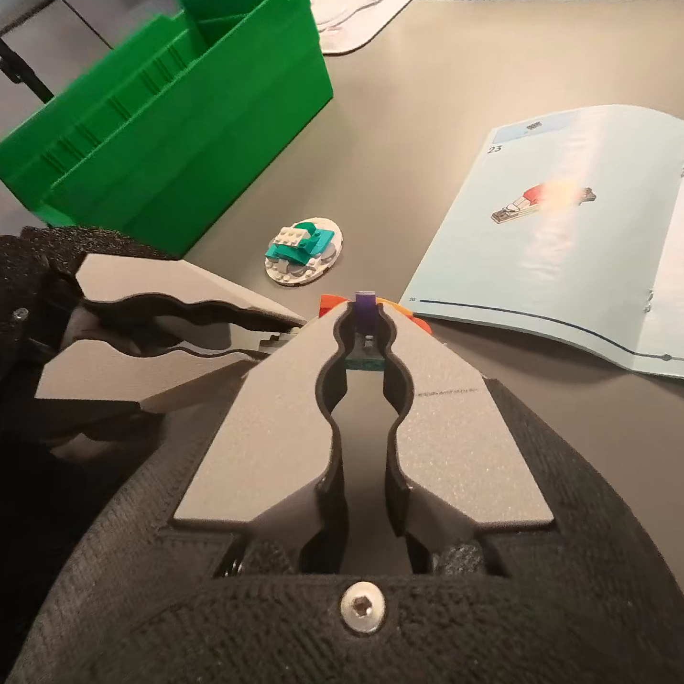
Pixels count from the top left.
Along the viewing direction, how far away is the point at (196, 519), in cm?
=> It's 6.7 cm away.
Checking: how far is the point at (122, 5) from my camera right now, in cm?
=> It's roughly 216.5 cm from the lens.
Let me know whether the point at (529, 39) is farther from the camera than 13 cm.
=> Yes.
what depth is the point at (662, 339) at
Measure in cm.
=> Around 16.5 cm.
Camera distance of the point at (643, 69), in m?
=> About 0.258 m.
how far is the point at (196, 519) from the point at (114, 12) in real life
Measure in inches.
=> That's roughly 118.8 in.
